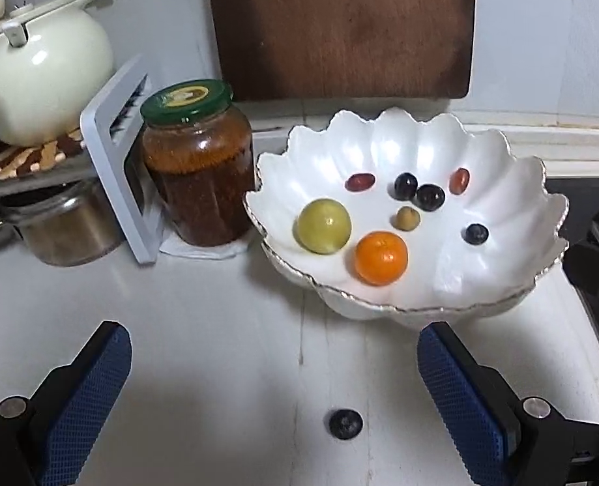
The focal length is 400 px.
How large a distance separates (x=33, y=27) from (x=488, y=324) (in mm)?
459

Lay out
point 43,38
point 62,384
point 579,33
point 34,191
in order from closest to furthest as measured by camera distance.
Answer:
point 62,384, point 43,38, point 34,191, point 579,33

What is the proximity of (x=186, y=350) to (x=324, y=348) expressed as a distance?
0.110 m

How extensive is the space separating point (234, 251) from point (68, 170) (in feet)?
0.565

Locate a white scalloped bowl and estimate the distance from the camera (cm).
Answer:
[494, 159], 38.6 cm

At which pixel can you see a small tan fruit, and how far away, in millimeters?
[407, 219], 365 millimeters

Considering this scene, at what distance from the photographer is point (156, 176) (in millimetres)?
330

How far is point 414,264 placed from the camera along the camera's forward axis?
34.5cm

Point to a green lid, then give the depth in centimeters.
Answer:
(188, 104), 30.6 centimeters

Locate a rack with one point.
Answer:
(116,156)

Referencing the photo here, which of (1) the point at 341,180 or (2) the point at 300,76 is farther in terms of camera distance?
(1) the point at 341,180

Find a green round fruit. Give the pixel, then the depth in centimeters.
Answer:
(322, 225), 33.9 centimeters

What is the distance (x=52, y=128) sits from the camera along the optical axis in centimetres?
30.8

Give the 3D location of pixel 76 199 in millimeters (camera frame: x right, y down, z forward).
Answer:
(-207, -38, 330)

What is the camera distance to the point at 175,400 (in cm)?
27.3

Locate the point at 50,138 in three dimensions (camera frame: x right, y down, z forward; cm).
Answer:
(-23.4, -9.6, 31.5)

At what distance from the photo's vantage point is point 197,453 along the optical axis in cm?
24.2

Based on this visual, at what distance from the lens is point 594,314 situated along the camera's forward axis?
282mm

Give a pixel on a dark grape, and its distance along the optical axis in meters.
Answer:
[345,424], 0.241 meters

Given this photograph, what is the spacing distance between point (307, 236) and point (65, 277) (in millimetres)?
260

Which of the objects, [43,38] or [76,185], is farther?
[76,185]

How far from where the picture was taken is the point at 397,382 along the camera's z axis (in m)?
0.273

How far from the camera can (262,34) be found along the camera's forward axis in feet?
1.189
